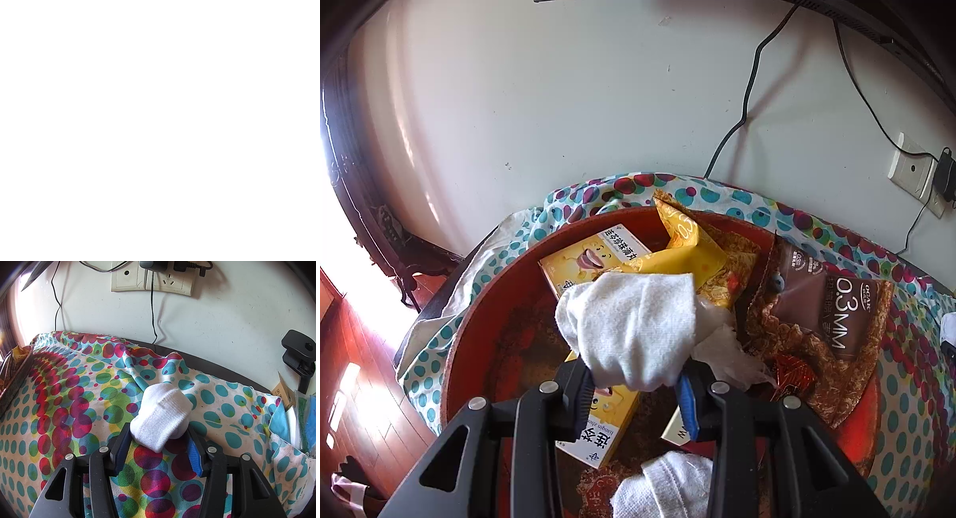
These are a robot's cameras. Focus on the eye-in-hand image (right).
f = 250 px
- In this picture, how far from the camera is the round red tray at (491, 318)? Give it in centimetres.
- 17.3 cm
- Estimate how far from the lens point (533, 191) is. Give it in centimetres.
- 51.0 cm
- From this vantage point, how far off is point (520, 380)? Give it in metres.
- 0.159 m
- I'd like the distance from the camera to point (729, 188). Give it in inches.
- 10.5 in
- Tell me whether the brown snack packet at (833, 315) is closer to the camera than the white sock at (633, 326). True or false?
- false
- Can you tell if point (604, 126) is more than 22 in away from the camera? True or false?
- false
